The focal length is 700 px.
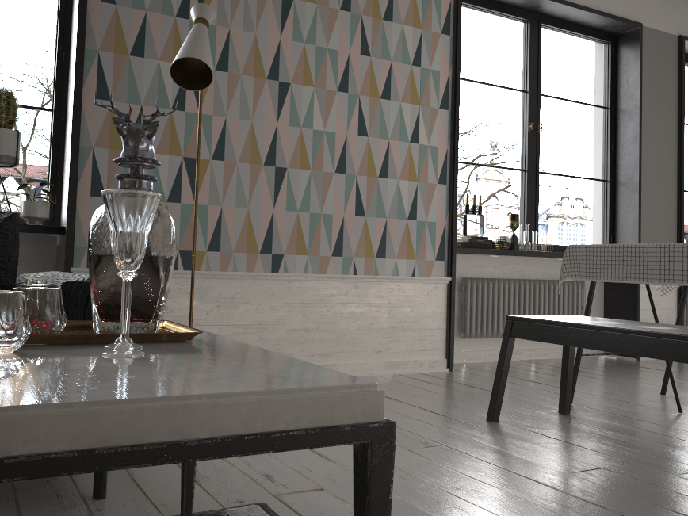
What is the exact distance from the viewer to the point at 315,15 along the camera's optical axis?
4048 mm

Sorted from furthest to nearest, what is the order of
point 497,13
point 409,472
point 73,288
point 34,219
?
point 497,13 → point 34,219 → point 409,472 → point 73,288

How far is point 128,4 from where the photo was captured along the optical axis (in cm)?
354

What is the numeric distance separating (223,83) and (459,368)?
92.8 inches

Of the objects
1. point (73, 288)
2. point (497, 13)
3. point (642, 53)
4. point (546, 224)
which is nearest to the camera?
point (73, 288)

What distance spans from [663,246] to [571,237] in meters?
47.4

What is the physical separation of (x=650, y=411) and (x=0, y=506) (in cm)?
279

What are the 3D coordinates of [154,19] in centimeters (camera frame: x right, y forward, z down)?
(-99, 360, -124)

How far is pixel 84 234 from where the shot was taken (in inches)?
136

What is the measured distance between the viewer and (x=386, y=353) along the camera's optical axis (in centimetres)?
429

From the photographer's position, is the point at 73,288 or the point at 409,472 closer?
the point at 73,288

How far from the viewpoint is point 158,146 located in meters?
3.62

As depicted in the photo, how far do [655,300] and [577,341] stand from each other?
3.25 meters

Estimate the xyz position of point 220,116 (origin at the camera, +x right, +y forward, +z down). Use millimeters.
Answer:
(-668, 3777, -769)

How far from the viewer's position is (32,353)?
0.97 m

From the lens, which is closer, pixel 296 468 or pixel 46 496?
pixel 46 496

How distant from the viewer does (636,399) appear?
366cm

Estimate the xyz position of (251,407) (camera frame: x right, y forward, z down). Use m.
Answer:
(-0.09, 0.73, 0.15)

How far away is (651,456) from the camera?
2.53 m

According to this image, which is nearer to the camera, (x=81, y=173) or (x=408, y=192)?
(x=81, y=173)

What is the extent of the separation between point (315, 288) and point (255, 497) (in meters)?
2.15

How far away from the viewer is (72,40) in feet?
11.5

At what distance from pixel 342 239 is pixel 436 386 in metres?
1.00
